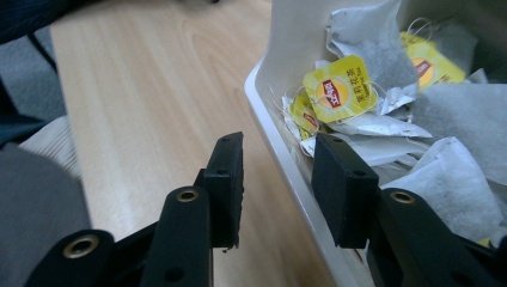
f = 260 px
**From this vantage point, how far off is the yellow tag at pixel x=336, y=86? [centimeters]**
13.8

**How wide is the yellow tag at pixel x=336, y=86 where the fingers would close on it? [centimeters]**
3.1

